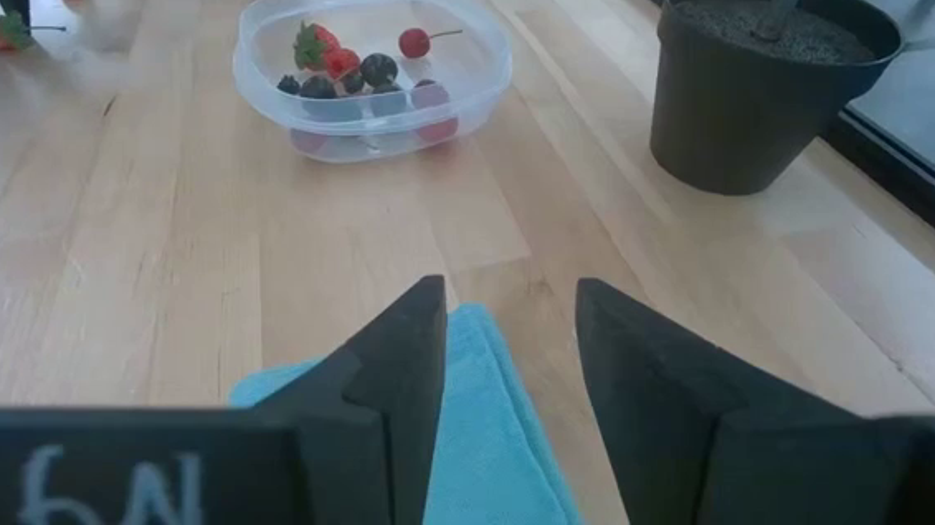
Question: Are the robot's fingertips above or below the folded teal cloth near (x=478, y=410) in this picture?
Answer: above

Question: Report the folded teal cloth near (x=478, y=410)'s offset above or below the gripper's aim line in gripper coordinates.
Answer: down by 7.7 centimetres

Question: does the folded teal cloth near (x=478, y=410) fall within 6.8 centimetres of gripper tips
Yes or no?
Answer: no

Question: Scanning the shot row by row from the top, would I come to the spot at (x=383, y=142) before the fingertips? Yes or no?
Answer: yes

